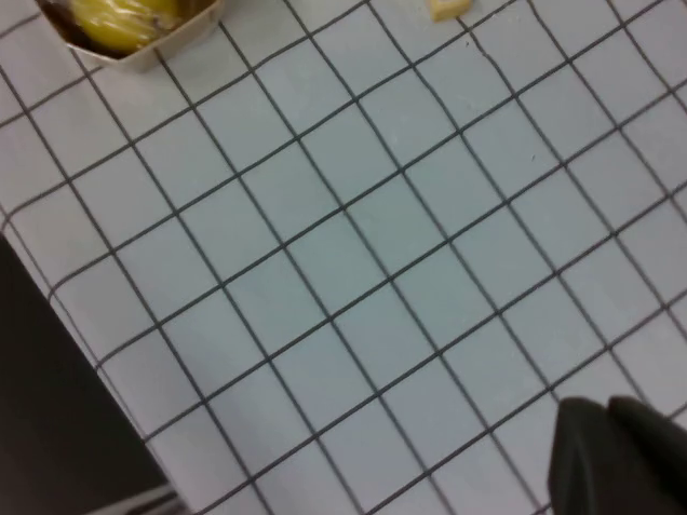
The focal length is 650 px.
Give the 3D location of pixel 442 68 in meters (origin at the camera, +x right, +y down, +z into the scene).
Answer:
(0.061, -0.117, 0.409)

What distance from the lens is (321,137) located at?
397mm

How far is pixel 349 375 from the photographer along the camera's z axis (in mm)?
373

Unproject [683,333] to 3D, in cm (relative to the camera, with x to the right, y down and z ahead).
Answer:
(19.8, 4.4, 38.5)

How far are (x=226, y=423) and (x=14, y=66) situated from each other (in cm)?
24.8

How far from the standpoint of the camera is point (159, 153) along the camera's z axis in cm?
39.2

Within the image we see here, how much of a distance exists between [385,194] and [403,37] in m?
0.103

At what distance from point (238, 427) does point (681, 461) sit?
301 mm

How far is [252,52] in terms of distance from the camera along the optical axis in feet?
1.330

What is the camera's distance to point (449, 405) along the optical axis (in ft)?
1.222

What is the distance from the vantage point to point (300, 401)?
0.369 m

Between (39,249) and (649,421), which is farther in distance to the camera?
(39,249)

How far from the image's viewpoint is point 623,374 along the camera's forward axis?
0.380 metres

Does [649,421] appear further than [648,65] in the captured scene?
No

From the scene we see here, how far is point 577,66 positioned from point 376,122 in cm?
13.1

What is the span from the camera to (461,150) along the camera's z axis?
1.310ft

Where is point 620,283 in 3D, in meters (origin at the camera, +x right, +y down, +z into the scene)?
(0.163, 0.015, 0.389)

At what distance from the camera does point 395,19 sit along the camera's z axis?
1.362ft

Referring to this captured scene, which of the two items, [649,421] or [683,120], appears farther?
[683,120]

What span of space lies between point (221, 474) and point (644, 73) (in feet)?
1.148

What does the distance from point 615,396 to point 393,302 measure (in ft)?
0.448
